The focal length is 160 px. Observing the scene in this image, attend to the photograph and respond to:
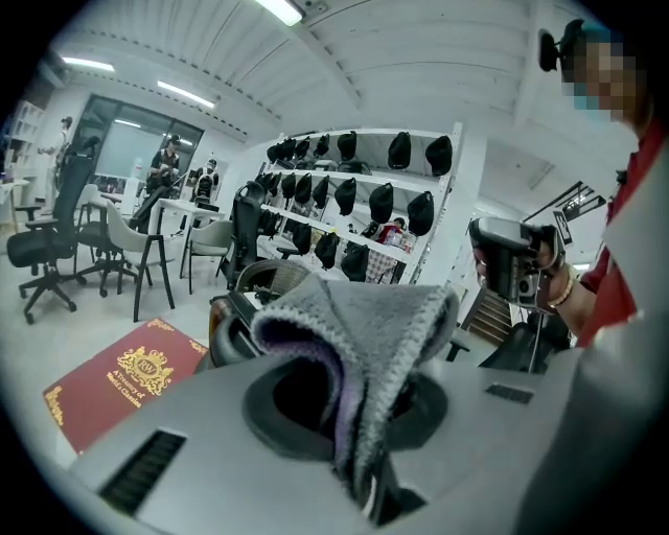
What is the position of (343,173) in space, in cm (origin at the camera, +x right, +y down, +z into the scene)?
(4.4, -69.4, 109.7)

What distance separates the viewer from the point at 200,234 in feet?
3.673

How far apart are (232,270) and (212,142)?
14.031 feet

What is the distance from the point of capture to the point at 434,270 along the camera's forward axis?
1.164 metres

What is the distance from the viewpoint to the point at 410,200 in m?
1.040

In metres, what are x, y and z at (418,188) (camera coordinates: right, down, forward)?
(0.486, -0.461, 0.831)

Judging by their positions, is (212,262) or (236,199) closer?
(236,199)

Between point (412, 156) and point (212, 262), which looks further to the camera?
point (212, 262)

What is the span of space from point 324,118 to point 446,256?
9.032ft

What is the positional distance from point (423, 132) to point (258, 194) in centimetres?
126.7

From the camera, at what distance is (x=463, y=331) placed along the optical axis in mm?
2397

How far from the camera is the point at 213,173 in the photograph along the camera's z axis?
2320 mm

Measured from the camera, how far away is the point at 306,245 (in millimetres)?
1216

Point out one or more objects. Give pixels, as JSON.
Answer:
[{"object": "kettle", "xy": [224, 326]}, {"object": "grey cloth", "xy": [368, 326]}]

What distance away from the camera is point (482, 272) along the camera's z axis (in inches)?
7.13

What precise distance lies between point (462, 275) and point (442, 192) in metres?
3.698

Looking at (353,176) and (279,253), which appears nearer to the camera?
(353,176)

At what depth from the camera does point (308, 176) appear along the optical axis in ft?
4.097
